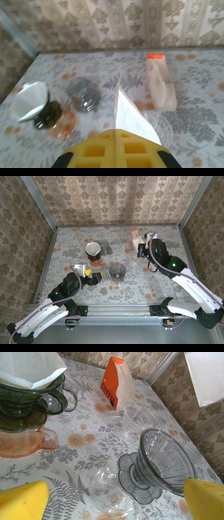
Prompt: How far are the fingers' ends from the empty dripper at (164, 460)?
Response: about 0.169 m

